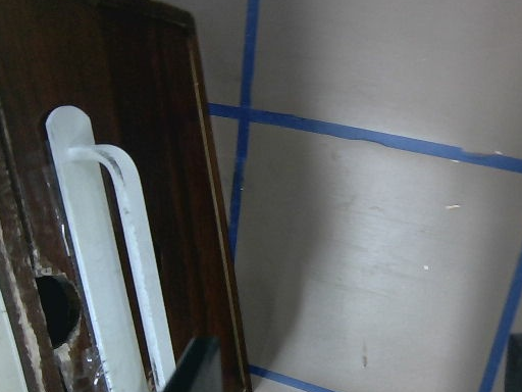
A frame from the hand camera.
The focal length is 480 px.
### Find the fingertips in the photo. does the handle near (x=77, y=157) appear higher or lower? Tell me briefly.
The handle near (x=77, y=157) is higher in the photo.

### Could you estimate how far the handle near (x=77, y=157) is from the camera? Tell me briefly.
Roughly 24 centimeters.

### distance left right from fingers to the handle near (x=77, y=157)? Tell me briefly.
Approximately 14 centimeters left.

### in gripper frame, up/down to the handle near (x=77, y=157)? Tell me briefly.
About 6 centimeters up.

